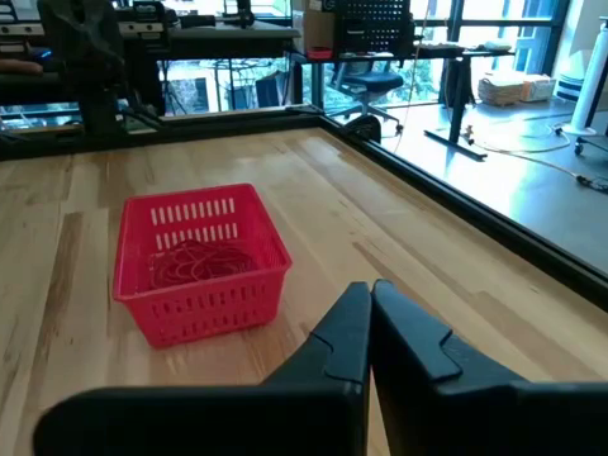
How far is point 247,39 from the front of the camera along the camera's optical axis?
1.000 metres

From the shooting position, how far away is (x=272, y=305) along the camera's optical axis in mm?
301

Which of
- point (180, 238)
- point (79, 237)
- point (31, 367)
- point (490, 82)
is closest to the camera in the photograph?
point (31, 367)

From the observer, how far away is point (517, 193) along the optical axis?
8.256 feet

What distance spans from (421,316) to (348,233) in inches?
13.87

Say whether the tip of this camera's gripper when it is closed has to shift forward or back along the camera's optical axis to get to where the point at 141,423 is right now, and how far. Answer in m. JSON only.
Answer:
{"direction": "back", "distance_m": 0.072}

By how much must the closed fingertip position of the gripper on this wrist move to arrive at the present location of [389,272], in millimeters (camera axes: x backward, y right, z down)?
(-260, 59, 22)

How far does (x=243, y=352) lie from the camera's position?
0.290 metres

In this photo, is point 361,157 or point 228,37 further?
point 228,37

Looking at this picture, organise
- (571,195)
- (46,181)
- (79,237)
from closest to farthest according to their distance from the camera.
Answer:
1. (79,237)
2. (46,181)
3. (571,195)

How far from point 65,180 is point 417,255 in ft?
1.527

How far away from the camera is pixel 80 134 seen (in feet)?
2.223

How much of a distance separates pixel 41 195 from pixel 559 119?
4776 millimetres

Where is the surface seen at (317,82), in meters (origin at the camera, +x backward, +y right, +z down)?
(-3.461, 0.119, -1.219)

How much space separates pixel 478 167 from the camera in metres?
2.899

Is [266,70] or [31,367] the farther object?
[266,70]

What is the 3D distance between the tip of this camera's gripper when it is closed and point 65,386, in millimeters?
246

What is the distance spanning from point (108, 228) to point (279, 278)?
25.1cm

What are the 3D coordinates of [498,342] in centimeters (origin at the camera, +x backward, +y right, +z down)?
(-28.9, 14.2, 8.4)

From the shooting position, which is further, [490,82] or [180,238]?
[490,82]

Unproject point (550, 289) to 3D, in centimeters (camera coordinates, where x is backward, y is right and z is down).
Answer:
(-34.1, 21.5, 5.4)

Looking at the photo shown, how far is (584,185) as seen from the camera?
102.56 inches

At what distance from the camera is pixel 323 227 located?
442 mm

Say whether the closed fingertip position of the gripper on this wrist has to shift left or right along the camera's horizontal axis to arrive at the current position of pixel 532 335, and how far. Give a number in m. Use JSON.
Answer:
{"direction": "right", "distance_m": 0.153}

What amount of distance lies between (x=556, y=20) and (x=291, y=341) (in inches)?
229.15

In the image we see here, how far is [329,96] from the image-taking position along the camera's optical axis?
12.030 feet

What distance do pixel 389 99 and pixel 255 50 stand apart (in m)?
3.072
